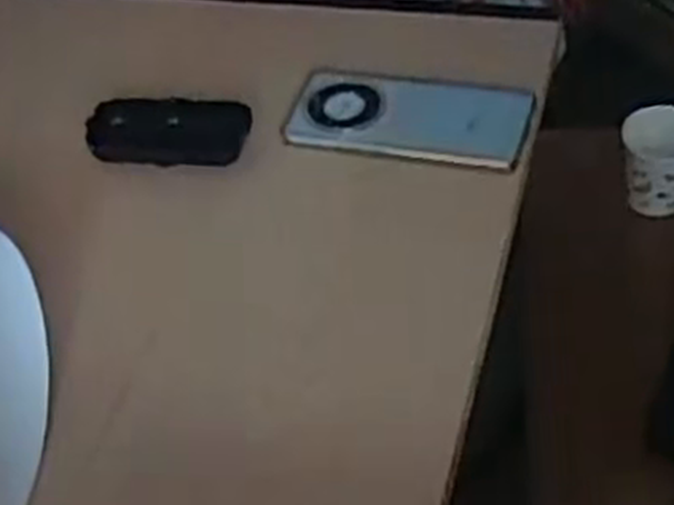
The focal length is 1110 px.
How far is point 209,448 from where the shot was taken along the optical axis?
0.597m

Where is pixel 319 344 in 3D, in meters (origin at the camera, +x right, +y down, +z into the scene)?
(-0.010, 0.054, 0.649)

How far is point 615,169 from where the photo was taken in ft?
3.175

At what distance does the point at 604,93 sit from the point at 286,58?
100.4cm

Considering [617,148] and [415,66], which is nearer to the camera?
[415,66]

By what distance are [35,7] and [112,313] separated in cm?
36.2

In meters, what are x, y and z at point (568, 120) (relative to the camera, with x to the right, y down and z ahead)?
(0.363, -0.207, 1.750)

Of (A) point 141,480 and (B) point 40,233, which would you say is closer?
(A) point 141,480

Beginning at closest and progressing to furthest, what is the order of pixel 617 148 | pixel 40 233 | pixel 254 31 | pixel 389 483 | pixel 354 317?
pixel 389 483, pixel 354 317, pixel 40 233, pixel 254 31, pixel 617 148

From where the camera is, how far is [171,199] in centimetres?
73.0

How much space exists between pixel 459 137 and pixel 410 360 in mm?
185

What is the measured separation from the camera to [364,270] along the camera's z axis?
2.261ft

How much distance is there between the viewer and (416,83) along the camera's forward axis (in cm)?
79.5

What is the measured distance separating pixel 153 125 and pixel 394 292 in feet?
0.730

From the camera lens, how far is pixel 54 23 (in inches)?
35.46

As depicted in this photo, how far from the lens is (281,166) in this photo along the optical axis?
74.8 centimetres

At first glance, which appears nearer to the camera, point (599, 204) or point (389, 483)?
point (389, 483)

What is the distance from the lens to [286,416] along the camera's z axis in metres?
0.612

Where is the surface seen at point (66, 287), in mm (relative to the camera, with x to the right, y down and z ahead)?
(-167, 22, 685)

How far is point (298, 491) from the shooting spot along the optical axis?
1.827ft

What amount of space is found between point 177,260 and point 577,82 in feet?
3.738

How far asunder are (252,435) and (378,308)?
11.7cm

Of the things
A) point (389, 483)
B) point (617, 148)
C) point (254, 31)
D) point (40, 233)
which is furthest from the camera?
point (617, 148)
